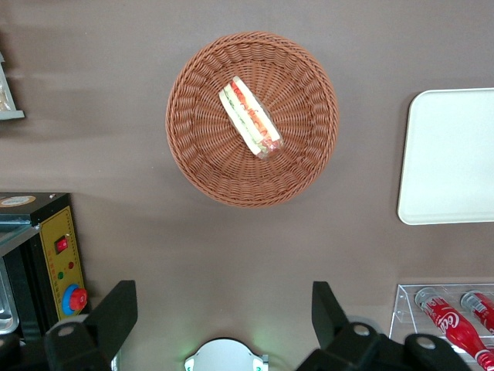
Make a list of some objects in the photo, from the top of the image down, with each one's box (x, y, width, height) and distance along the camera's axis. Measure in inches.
brown wicker basket: [166, 32, 173, 175]; 20.9 in
wrapped sandwich: [219, 77, 64, 82]; 18.3 in
white tray: [398, 88, 96, 137]; 23.4 in
black yellow machine: [0, 192, 89, 151]; 19.9 in
clear plastic bin: [390, 284, 104, 87]; 27.4 in
red soda bottle: [415, 288, 79, 83]; 22.7 in

